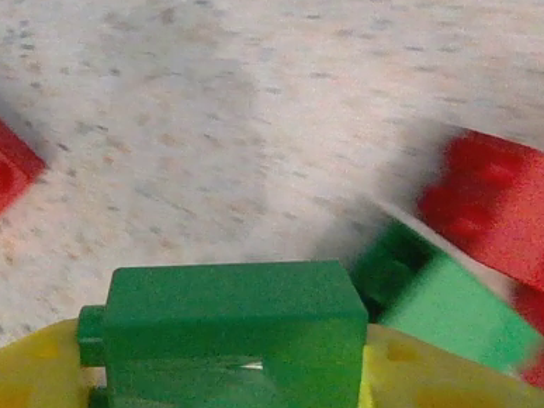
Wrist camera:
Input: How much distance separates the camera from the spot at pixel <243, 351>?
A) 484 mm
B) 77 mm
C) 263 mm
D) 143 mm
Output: B)
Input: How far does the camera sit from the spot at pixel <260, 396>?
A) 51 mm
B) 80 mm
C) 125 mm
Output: B)
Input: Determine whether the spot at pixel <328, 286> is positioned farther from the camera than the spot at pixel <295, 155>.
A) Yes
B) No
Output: B)
